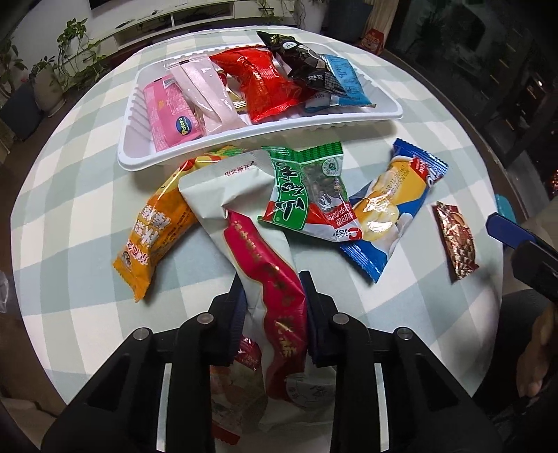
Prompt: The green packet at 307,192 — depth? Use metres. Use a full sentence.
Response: The z-distance from the camera to the green packet at 307,192 is 0.125 metres.

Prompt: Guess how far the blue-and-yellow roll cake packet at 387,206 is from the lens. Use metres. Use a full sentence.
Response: The depth of the blue-and-yellow roll cake packet at 387,206 is 0.132 metres.

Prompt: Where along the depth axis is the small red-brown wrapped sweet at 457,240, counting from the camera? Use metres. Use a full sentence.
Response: Relative to the camera, the small red-brown wrapped sweet at 457,240 sits at a depth of 0.139 metres.

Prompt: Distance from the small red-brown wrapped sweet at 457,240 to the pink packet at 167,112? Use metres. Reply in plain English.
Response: Straight-line distance, the pink packet at 167,112 to the small red-brown wrapped sweet at 457,240: 0.280 metres.

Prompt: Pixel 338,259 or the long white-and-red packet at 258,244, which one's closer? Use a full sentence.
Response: From the camera's viewpoint, the closer of the long white-and-red packet at 258,244 and pixel 338,259 is the long white-and-red packet at 258,244.

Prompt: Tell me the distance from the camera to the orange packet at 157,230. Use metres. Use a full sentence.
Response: The range from the camera to the orange packet at 157,230 is 0.114 metres.

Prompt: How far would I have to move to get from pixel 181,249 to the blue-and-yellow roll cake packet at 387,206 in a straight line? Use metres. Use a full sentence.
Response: Measured point to point, pixel 181,249 and the blue-and-yellow roll cake packet at 387,206 are 0.141 metres apart.

